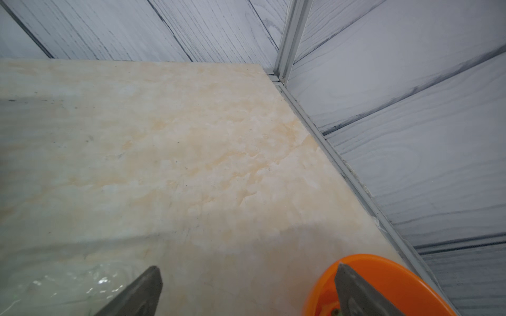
Question: In the direction the fingers point, how far is the corner container at [55, 290] ahead of the jaws? I need it in cm.
Answer: In the pointing direction, the distance still to close between the jaws and the corner container at [55, 290] is 0.7 centimeters.

Question: Please say if the orange bowl at [383, 287] is on the left or right of the tool.
Answer: To grasp the orange bowl at [383, 287], the jaws have to slide right.

Question: The gripper must shift which way to line up with the corner container at [55, 290], left or right?
Answer: Compared with the jaws, the corner container at [55, 290] is off to the left.

Question: How far ahead, along the approach direction, is the orange bowl at [383, 287] from the gripper fingers? I need it in cm.
Answer: Moving straight along its axis, the tool tip reaches the level of the orange bowl at [383, 287] after 1.5 centimeters.

